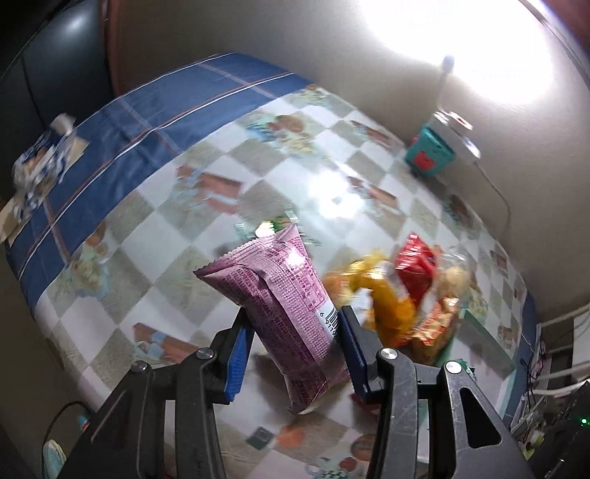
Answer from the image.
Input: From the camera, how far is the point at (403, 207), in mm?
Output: 339
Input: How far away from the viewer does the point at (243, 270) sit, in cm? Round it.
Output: 11
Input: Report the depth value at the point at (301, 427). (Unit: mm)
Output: 186
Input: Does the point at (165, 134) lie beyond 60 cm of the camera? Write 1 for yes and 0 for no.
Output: 0
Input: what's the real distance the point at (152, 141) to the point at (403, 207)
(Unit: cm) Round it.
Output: 41
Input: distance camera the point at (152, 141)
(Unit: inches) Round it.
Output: 10
